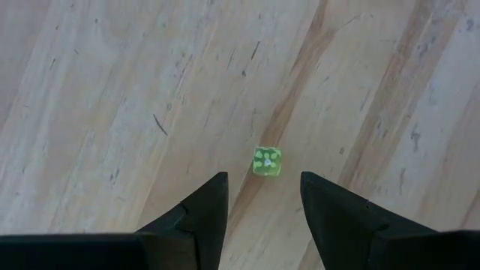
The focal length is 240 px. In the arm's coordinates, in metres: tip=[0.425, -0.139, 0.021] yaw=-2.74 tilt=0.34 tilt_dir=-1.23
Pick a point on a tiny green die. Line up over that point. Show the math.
Tiny green die: pixel (267, 162)
Going straight down, the gripper lands at: (260, 172)
Gap right in the image ≈ 0.004 m
Gap up in the image ≈ 0.005 m
Image right, in the arm's axes = (cos(yaw), sin(yaw)) = (cos(-2.74), sin(-2.74)) = (-0.920, -0.391)
Image up, in the arm's axes = (-sin(yaw), cos(yaw)) = (0.391, -0.920)
Move = gap right × image right + gap up × image up = 0.004 × (-0.920, -0.391) + 0.005 × (0.391, -0.920) = (-0.002, -0.006) m
New position = tip + move = (0.425, -0.139) + (-0.002, -0.006) = (0.423, -0.145) m
Distance to move = √((-0.002)² + (-0.006)²) = 0.006 m
Lined up already (within 0.02 m)? 0.006 < 0.02, so yes
